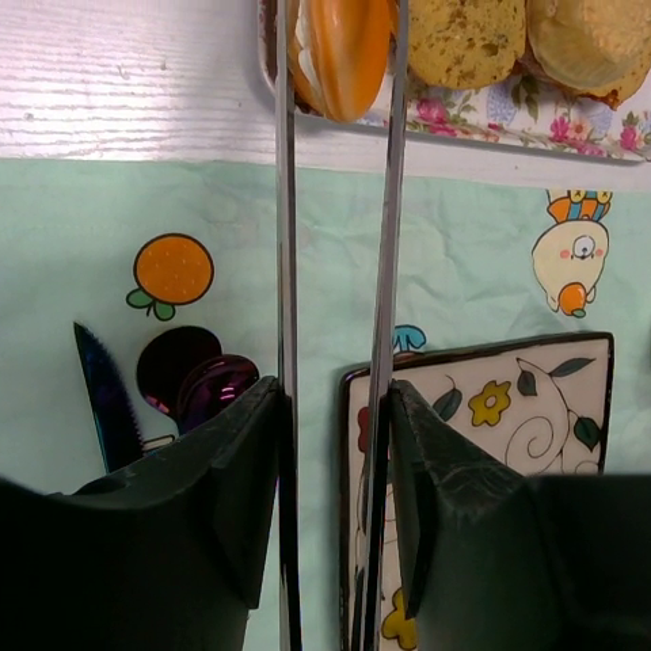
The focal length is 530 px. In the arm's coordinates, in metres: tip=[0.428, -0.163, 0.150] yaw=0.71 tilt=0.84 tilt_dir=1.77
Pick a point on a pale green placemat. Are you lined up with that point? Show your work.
Pale green placemat: pixel (37, 240)
Where the gripper would land, going straight down: (219, 324)
Gap right in the image ≈ -0.075 m
Gap up in the image ≈ 0.041 m
Image right, in the arm's axes = (cos(yaw), sin(yaw)) = (cos(0.71), sin(0.71)) = (0.758, 0.652)
Image up, in the arm's axes = (-sin(yaw), cos(yaw)) = (-0.652, 0.758)
Move = gap right × image right + gap up × image up = -0.075 × (0.758, 0.652) + 0.041 × (-0.652, 0.758) = (-0.084, -0.018) m
Target = tip + move = (0.428, -0.163) + (-0.084, -0.018) = (0.344, -0.181) m
Length of the move = √((-0.084)² + (-0.018)²) = 0.086 m
Lined up (within 0.02 m)? 0.086 ≥ 0.02, so no
